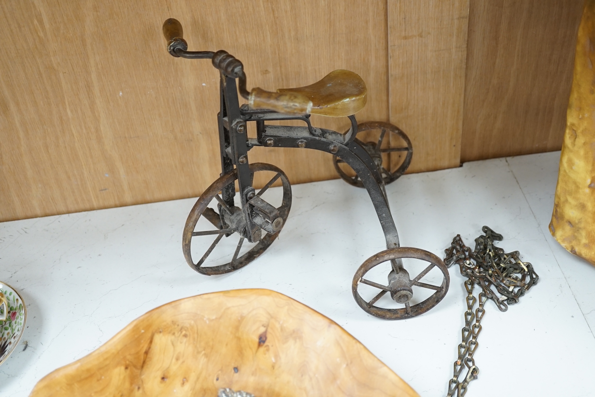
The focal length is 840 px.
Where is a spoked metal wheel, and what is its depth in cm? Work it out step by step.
Pixel: (233, 223)
Endpoints: (188, 263), (285, 175)
Span in the image = √((285 − 188)² + (263 − 175)²) = 131 px
Physical span ≈ 15.8 cm
Depth = focal length × physical span / span in the image = 840 × 15.8 / 131 = 101.3 cm
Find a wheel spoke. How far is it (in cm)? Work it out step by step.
Pixel: (213, 232)
Endpoints: (192, 234), (234, 230)
Span in the image = √((234 − 192)² + (234 − 230)²) = 42 px
Physical span ≈ 5.1 cm
Depth = focal length × physical span / span in the image = 840 × 5.1 / 42 = 102.0 cm
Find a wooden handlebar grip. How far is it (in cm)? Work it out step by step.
Pixel: (280, 102)
Endpoints: (249, 97), (311, 106)
Span in the image = √((311 − 249)² + (106 − 97)²) = 63 px
Physical span ≈ 6.4 cm
Depth = focal length × physical span / span in the image = 840 × 6.4 / 63 = 85.3 cm
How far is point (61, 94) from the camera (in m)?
1.073
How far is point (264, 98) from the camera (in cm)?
84.7
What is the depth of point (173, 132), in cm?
112.1
